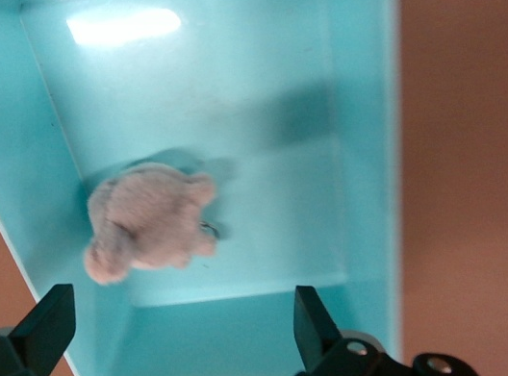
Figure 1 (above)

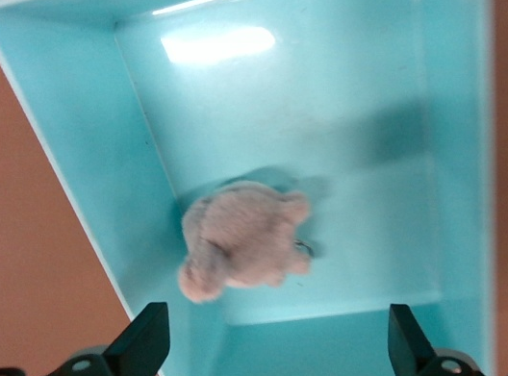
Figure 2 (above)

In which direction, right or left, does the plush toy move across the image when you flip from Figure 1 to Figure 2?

right

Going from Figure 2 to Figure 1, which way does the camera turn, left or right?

right

